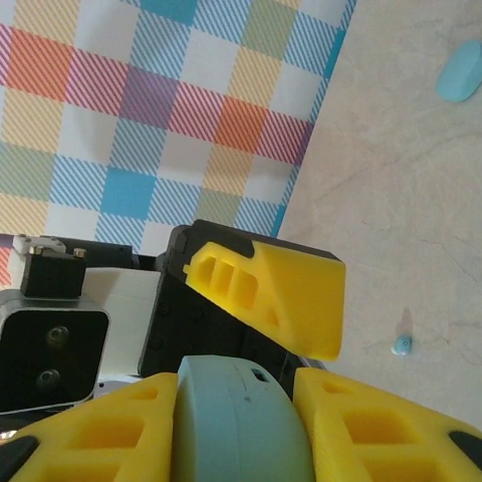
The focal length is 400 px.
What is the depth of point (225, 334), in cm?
18.2
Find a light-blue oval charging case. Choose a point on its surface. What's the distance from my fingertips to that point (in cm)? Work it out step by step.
Where the fingertips would meet: pixel (239, 391), depth ≈ 9.3 cm
Light-blue oval charging case: pixel (469, 64), depth ≈ 39.6 cm
Ahead = object depth - fingertip depth = 39.6 - 9.3 = 30.3 cm
Right of the fingertips ≈ 23.8 cm
Down from the fingertips ≈ -21.5 cm
Total distance = √(ahead² + right² + down²) = √(30.3² + 23.8² + (-21.5)²) = 44.1 cm
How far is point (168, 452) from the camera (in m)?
0.065
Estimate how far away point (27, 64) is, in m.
0.618
